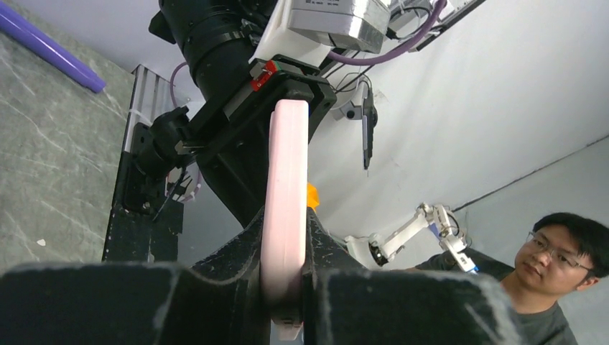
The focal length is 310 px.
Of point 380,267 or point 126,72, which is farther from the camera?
point 380,267

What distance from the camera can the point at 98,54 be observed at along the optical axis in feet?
2.068

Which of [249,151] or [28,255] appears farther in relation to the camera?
[28,255]

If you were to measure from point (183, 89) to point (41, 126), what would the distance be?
0.375 metres

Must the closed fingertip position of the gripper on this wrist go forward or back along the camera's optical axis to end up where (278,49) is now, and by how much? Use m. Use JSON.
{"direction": "forward", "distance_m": 0.026}

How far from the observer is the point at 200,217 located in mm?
621

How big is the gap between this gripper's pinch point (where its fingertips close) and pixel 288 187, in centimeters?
6.1

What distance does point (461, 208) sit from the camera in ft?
7.868

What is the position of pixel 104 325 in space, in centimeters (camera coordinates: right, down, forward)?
(-2.0, 1.5, 3.1)

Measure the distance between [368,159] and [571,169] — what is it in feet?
6.785

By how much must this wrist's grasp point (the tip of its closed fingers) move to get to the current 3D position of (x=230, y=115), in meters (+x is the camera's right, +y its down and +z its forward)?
(-0.040, -0.054, 0.045)

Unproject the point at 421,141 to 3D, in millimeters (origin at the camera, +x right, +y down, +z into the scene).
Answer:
(589, -162, 1542)

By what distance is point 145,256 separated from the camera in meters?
0.480

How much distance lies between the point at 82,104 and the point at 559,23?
148.8cm

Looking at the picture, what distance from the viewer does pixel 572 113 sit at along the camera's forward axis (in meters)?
1.641

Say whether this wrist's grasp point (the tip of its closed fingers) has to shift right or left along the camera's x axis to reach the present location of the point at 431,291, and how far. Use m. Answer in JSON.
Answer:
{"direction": "right", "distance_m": 0.020}

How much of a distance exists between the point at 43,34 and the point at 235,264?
0.644 meters

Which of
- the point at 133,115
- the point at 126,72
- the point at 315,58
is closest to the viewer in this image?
the point at 315,58

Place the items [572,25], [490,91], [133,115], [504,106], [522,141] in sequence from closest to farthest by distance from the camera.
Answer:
[133,115] → [572,25] → [490,91] → [504,106] → [522,141]

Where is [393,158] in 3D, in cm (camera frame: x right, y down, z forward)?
(46.7, -8.3, 160.6)

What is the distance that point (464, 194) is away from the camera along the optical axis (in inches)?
87.39

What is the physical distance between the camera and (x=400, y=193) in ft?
6.452

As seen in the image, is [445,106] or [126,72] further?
[445,106]

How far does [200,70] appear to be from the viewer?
0.697 ft

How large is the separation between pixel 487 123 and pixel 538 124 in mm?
385

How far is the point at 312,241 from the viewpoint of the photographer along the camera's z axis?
0.097 m

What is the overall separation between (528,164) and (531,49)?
114.3 cm
